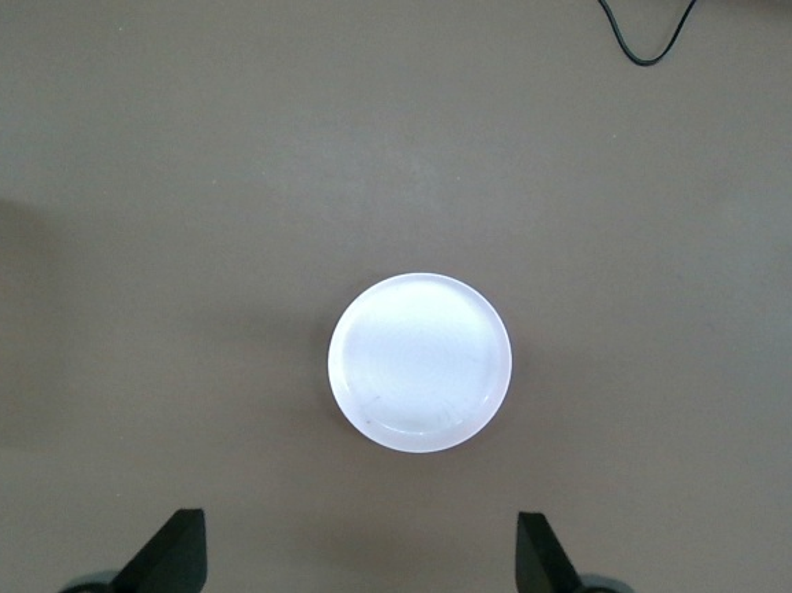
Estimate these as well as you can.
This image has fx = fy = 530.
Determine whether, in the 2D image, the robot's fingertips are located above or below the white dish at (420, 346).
below
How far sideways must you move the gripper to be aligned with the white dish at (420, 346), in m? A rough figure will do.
right by 0.03
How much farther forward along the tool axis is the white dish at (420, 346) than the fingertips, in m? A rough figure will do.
0.39
